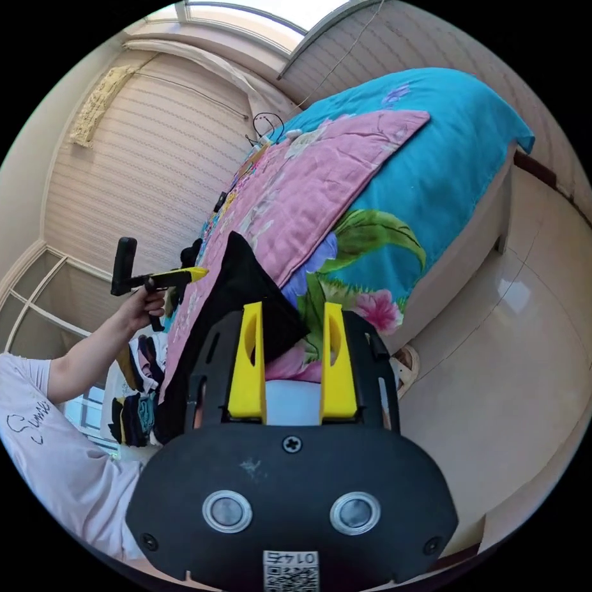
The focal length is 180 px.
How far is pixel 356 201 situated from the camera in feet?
0.502

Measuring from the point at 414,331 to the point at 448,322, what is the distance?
0.174 meters

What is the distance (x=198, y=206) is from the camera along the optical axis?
161.6cm

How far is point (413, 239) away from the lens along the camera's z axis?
14.6cm

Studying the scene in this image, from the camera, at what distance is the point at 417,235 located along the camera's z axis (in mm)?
144

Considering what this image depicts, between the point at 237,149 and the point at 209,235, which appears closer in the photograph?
the point at 209,235

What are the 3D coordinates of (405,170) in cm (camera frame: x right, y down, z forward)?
(10.3, -12.0, 12.7)

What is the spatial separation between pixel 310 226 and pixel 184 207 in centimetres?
202.4

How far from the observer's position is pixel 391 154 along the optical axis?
0.131m

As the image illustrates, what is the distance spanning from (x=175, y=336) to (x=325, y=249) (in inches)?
37.11

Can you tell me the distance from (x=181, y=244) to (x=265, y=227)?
2.057m

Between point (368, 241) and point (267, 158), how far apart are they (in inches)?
25.87

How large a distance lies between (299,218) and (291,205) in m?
0.048

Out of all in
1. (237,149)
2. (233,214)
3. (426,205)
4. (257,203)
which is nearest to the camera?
(426,205)

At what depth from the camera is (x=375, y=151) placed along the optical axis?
0.137 m

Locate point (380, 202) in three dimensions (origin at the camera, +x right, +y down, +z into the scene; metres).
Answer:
(0.077, -0.086, 0.142)

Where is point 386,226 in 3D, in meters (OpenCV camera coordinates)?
(0.081, -0.064, 0.144)

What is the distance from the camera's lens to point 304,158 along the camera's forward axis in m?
0.280

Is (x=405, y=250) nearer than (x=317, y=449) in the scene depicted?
No

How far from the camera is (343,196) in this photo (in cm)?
15.7

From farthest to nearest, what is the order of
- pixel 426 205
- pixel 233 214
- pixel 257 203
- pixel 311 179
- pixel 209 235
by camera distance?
pixel 209 235, pixel 233 214, pixel 257 203, pixel 311 179, pixel 426 205

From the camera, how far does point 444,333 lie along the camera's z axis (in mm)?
447
